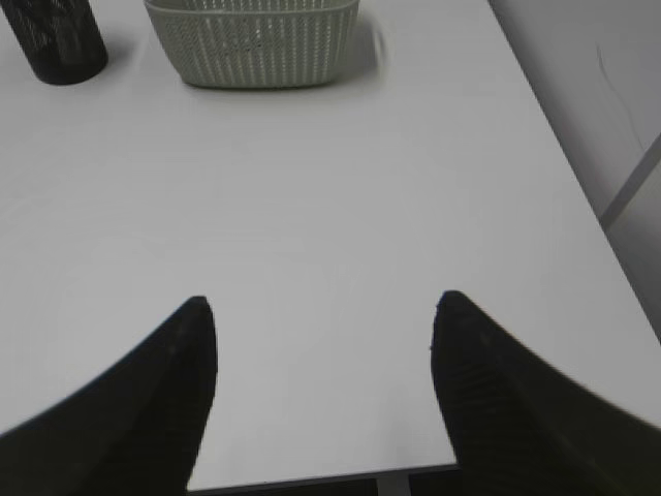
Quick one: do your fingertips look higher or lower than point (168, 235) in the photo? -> Lower
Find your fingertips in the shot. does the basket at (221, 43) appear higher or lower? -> Higher
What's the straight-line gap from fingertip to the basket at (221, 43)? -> Approximately 39.2 cm
